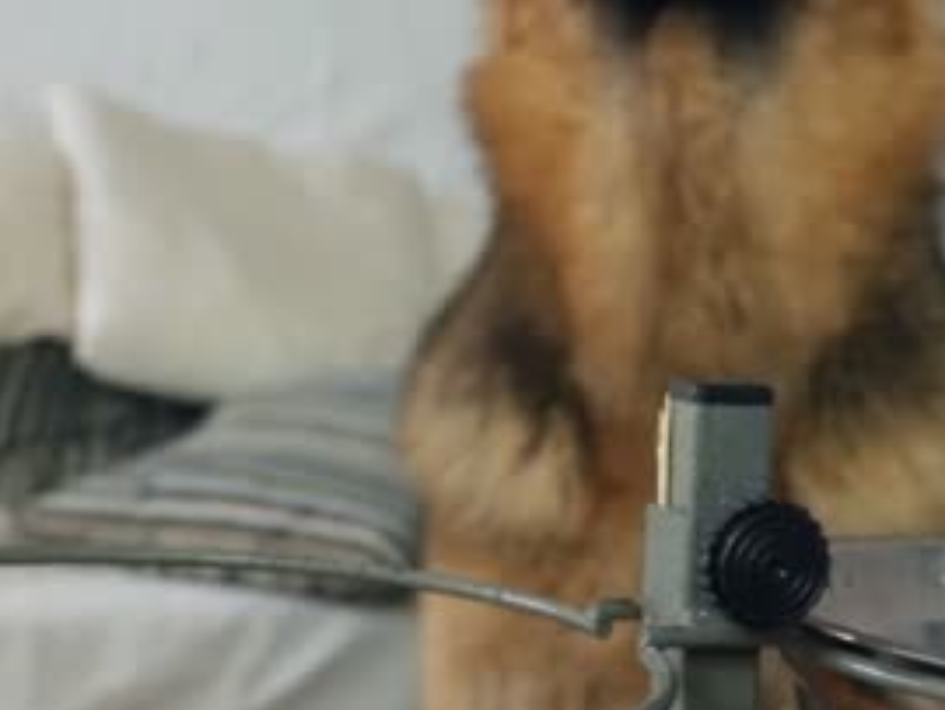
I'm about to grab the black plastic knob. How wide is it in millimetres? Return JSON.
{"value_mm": 28}
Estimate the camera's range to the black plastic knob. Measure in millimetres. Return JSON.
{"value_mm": 634}
